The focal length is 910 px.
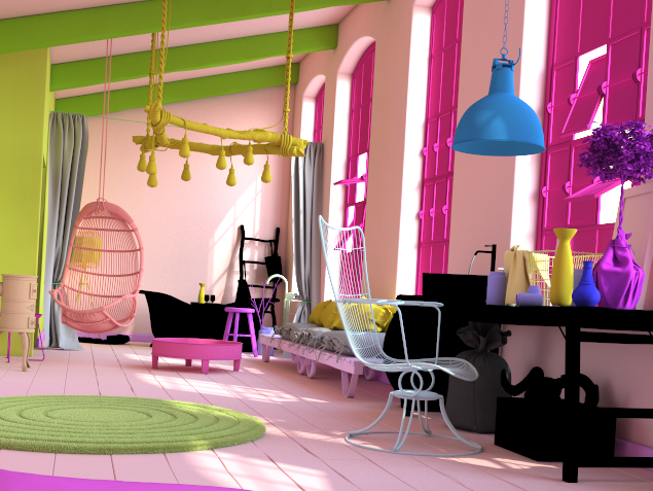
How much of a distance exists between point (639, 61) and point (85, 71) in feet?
22.6

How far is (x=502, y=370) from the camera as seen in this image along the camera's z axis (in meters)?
5.40

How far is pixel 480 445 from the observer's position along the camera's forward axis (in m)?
5.14

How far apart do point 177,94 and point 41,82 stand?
3.57 metres

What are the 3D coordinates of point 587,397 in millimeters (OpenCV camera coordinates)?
(1438, 839, 5003)

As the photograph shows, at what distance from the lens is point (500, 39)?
6867 millimetres

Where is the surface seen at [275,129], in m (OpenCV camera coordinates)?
(-0.75, -1.68, 13.37)

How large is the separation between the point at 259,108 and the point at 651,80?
883cm

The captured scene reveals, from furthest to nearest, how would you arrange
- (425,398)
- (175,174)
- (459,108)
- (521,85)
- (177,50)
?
(175,174) → (177,50) → (459,108) → (521,85) → (425,398)

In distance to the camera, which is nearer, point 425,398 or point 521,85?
point 425,398

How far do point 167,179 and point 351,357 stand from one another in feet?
20.8

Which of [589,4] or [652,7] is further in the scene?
[589,4]

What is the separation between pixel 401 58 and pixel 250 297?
16.3 feet

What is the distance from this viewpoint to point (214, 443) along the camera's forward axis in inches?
177

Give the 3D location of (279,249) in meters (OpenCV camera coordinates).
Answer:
(-0.69, 0.06, 13.33)

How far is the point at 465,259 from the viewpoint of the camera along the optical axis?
715 centimetres

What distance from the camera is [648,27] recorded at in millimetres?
5428

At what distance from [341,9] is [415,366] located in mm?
6788

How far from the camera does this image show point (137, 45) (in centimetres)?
1042

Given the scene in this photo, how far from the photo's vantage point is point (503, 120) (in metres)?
5.06

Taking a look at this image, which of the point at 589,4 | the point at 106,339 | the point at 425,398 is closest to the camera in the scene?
the point at 425,398

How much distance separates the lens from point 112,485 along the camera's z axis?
1427 millimetres

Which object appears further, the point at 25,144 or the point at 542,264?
the point at 25,144
